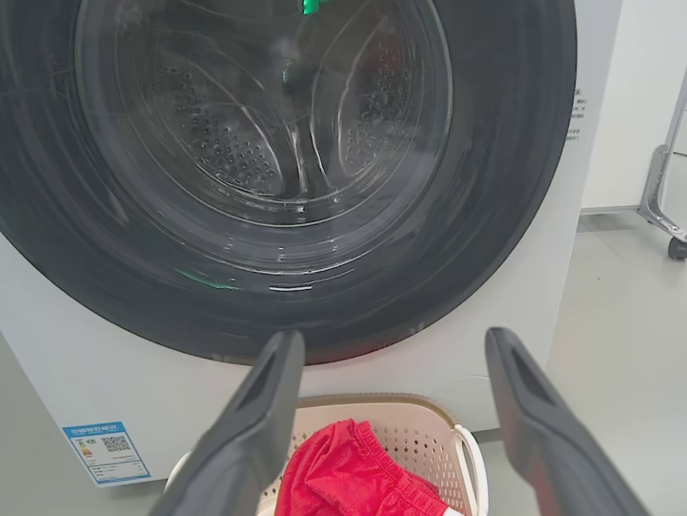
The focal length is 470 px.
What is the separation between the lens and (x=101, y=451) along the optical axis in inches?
21.10

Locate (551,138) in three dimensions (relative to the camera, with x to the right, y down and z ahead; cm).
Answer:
(16.3, -9.3, 35.9)

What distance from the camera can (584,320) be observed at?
0.826 meters

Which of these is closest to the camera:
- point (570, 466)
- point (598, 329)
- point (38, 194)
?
point (570, 466)

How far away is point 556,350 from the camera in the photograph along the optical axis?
75.8cm

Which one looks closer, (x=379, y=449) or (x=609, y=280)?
(x=379, y=449)

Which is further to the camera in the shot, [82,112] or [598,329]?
[598,329]

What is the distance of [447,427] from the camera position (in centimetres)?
46.8

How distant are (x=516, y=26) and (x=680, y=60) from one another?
861mm

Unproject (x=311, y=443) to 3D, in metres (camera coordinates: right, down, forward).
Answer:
(-0.030, 0.179, 0.442)

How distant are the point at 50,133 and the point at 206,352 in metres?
0.214

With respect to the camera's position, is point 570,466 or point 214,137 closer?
point 570,466

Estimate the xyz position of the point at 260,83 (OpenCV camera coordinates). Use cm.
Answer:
(-7.0, -14.9, 42.1)

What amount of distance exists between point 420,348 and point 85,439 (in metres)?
0.386

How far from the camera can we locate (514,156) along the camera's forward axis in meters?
0.373

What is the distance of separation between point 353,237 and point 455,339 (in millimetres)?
164

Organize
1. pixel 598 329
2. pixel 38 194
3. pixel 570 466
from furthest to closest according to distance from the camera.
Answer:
pixel 598 329 > pixel 38 194 > pixel 570 466

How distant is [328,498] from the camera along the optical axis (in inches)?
15.83

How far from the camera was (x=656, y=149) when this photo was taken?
1.026 metres

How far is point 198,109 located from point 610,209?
1042mm

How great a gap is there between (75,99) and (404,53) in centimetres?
25.8

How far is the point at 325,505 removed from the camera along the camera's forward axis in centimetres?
41.0

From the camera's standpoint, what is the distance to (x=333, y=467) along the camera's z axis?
1.420 feet
